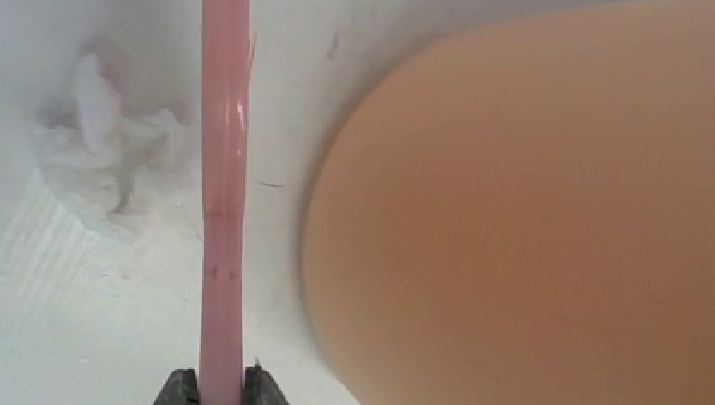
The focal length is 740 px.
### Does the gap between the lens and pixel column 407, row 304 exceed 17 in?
No

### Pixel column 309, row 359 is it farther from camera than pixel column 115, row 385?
Yes

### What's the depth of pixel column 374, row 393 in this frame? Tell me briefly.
The camera sees pixel column 374, row 393 at a depth of 12.3 in.

